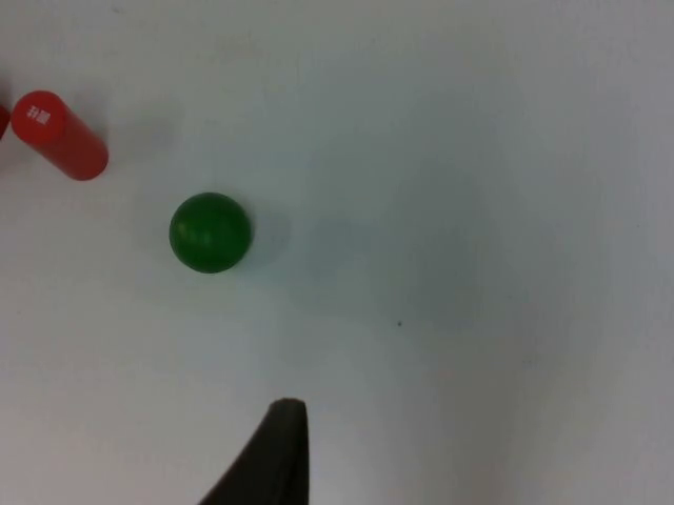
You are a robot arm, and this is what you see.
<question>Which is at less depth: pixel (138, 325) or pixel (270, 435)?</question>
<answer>Pixel (270, 435).</answer>
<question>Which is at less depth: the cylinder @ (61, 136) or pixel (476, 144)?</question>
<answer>The cylinder @ (61, 136).</answer>
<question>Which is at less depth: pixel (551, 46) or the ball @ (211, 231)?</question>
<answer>The ball @ (211, 231).</answer>
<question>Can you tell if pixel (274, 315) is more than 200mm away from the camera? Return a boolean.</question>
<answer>True</answer>
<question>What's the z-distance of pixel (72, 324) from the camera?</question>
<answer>About 366mm.</answer>
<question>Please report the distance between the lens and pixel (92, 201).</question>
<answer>About 383mm.</answer>
